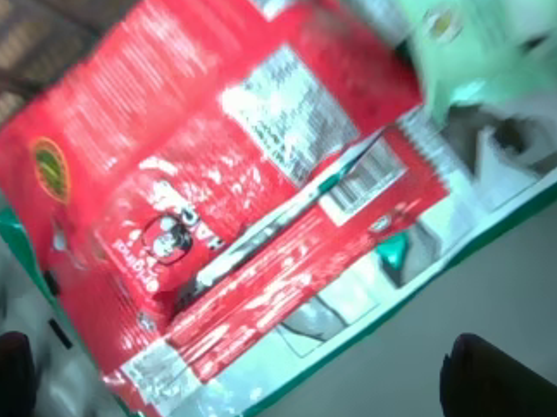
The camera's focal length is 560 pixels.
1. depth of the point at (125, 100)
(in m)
0.205 meters
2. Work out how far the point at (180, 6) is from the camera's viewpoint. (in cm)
20.0 centimeters
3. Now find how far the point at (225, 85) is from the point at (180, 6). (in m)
0.035 meters
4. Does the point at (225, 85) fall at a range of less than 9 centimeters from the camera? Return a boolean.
false
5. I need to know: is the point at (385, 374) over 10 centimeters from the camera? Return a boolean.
true
